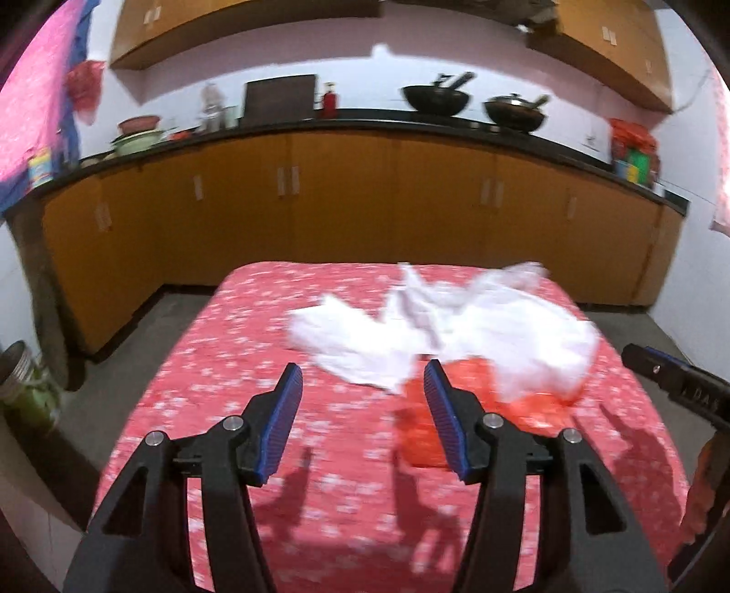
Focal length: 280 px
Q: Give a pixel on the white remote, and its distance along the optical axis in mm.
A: not in this picture
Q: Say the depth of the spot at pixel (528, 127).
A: roughly 948 mm
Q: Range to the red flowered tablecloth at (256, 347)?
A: roughly 264 mm
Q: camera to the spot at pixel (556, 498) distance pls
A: roughly 45 mm
